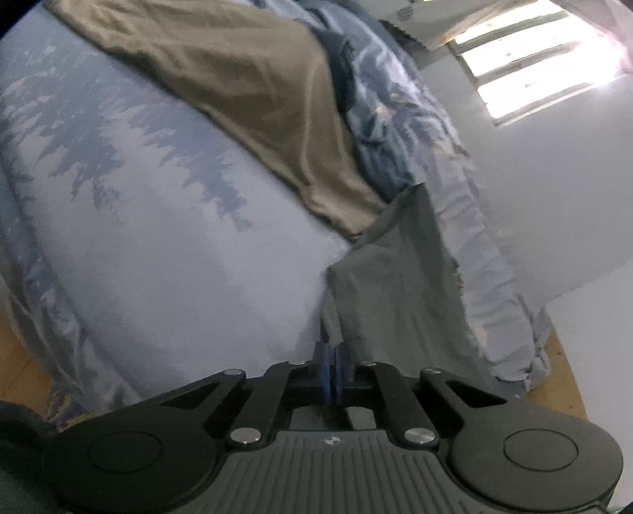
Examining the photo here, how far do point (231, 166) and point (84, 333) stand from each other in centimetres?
14.6

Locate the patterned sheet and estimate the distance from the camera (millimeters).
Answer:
(158, 257), 124 millimeters

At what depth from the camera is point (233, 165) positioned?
19.4cm

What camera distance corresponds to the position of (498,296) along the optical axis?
103.9 centimetres

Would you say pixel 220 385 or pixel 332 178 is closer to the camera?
pixel 220 385

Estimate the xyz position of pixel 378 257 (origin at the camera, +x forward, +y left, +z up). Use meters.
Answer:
(0.295, -0.048, 0.020)

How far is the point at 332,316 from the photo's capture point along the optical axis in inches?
8.30

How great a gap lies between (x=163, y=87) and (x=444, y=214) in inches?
35.47

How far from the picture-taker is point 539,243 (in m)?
1.38

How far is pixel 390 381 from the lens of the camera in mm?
86

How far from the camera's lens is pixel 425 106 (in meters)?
0.87

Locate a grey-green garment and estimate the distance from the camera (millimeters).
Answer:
(396, 285), 307 millimeters

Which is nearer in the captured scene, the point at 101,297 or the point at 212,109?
the point at 101,297

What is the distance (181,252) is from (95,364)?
0.07 metres

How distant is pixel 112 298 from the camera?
0.341 ft

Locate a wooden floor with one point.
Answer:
(20, 376)

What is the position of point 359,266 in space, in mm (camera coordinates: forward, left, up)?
(262, -25, 10)

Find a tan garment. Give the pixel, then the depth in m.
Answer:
(245, 99), 0.193 m

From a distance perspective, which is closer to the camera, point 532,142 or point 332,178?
point 332,178

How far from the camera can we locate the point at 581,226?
4.086 feet

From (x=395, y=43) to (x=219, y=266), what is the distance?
1313mm
